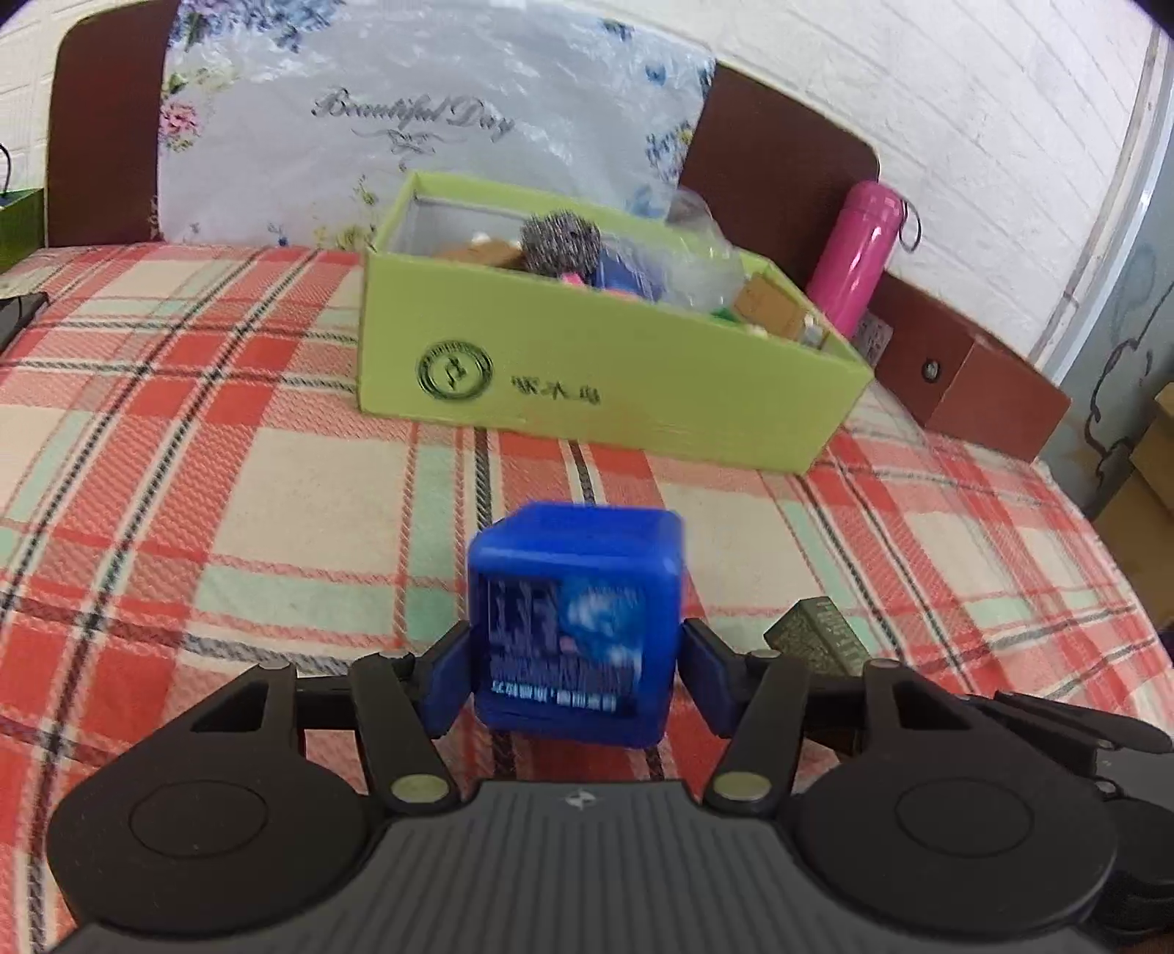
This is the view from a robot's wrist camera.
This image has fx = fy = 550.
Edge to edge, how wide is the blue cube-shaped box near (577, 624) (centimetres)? Approximately 5.0 cm
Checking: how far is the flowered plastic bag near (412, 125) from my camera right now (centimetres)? Approximately 36.1 cm
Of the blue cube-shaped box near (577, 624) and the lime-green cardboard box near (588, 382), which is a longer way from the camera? The lime-green cardboard box
